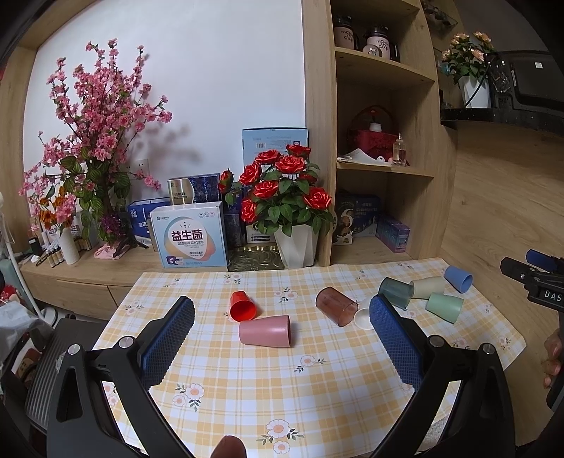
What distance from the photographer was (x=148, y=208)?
877 mm

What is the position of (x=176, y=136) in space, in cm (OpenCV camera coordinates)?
(-48.3, -45.3, 85.4)

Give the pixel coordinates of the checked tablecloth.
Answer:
(282, 381)

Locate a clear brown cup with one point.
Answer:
(336, 305)

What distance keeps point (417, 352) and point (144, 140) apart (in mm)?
1171

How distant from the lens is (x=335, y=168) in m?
0.603

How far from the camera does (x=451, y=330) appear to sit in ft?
1.312

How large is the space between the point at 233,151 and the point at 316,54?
55.2 centimetres

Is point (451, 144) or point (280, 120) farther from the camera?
point (280, 120)

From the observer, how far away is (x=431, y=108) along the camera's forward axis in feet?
1.844

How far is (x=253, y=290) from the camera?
2.054 ft

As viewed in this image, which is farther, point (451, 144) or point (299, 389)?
point (451, 144)

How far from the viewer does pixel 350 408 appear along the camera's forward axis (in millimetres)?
280

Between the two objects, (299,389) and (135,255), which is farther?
(135,255)

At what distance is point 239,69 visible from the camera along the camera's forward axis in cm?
75.3

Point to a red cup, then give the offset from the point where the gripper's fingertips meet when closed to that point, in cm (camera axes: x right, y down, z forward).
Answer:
[242,305], offset (-9.4, 14.3, 38.3)

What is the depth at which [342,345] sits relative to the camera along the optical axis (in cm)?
42.7

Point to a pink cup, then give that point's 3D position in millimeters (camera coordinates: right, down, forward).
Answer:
[265, 331], at (-31, 198, 409)

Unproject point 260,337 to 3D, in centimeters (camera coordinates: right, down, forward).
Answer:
(-4.1, 21.3, 41.0)

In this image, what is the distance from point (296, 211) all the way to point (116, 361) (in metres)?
0.587

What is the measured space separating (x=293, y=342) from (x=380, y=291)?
28.1cm
